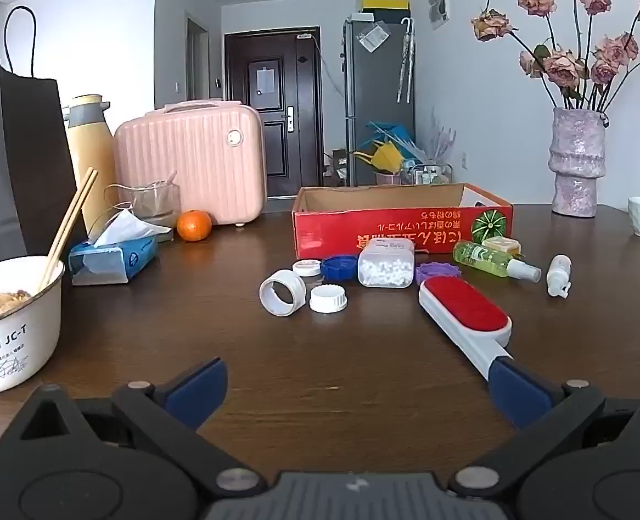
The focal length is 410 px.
does the surface at x=596, y=153 sit closer to the lens than the surface at x=487, y=243 does Answer: no
How far is the surface at x=147, y=131 from where the picture was taken? (in m) Answer: 0.718 m
Tell me how far into the scene the surface at x=478, y=169 sits, measured from the camera. (in m) Answer: 1.909 m
How far off is the surface at x=478, y=169 from the surface at x=596, y=153? (in m) Answer: 1.239 m
Checking: how far is the surface at x=463, y=456 from my camera right now? (in m) Answer: 0.227 m
Let me know the depth of the surface at x=320, y=461. (in m) Answer: 0.236 m
Does the surface at x=514, y=318 fall at a range of less than 0.2 m from the camera? Answer: no
